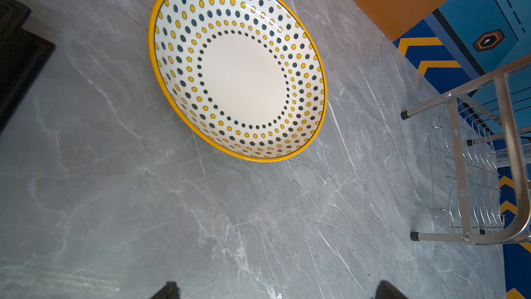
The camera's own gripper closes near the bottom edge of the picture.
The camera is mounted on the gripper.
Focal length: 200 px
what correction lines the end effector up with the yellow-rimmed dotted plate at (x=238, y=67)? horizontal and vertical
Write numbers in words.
Left: forty-nine millimetres; up: eighty-nine millimetres

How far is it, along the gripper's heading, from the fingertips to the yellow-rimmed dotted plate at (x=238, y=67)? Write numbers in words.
Two hundred nine millimetres

